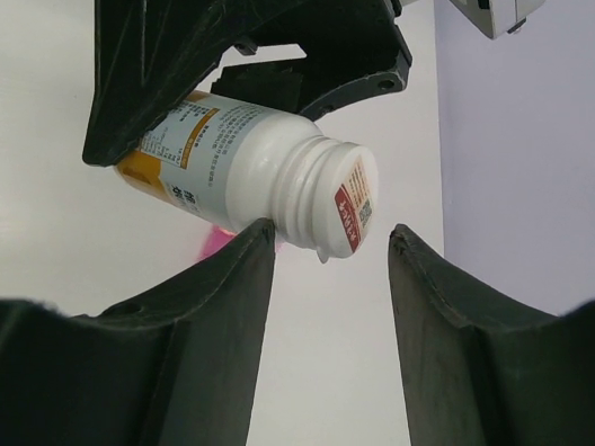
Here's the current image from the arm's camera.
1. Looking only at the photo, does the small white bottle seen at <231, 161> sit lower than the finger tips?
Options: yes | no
no
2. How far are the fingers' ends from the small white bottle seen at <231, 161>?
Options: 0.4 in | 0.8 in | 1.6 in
1.6 in
